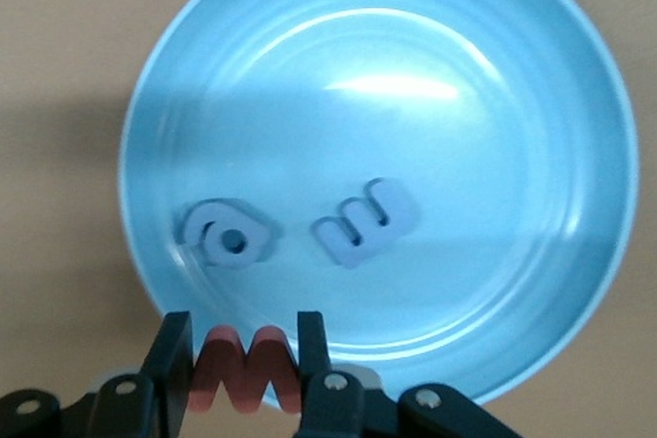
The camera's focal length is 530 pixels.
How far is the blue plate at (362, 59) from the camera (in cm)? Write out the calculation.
Actual size ≈ 19.4 cm
Opposite edges: (136, 87), (633, 216)
Apparent size = √((633 - 136)² + (216 - 87)²) = 513 px
Distance from the camera = focal length · actual size / apparent size = 530 · 19.4 / 513 = 20.0 cm
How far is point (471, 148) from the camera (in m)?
0.22
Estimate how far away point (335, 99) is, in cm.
21.9
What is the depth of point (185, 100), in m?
0.21
